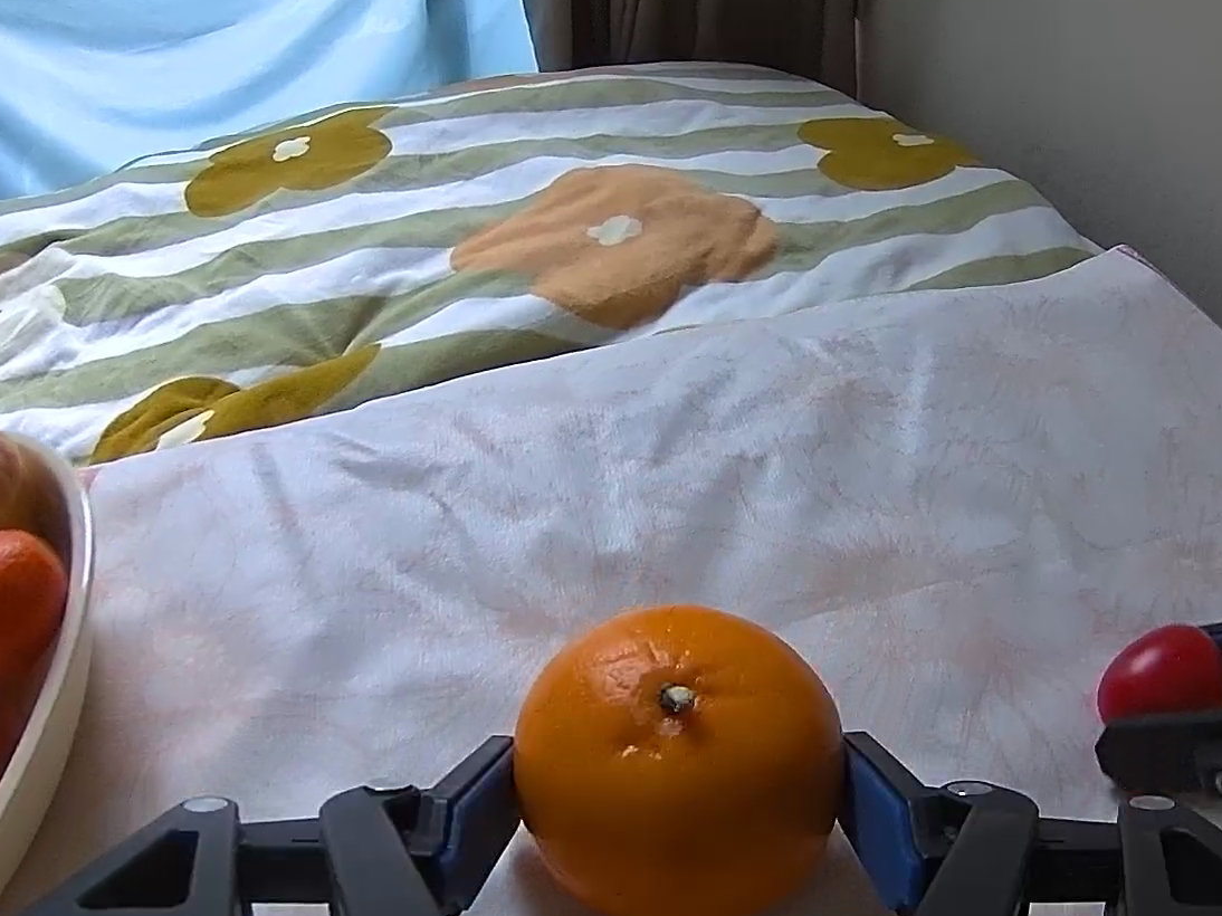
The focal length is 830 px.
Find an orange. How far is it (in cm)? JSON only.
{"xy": [681, 763], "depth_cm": 12.0}
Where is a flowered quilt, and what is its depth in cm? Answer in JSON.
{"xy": [352, 254], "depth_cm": 69.7}
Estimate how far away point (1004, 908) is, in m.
0.07
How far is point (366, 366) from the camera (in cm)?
55.3
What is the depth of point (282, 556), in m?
0.21
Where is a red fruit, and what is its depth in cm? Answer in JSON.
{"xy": [1172, 667], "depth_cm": 16.9}
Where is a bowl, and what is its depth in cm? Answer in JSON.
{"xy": [24, 783], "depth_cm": 13.0}
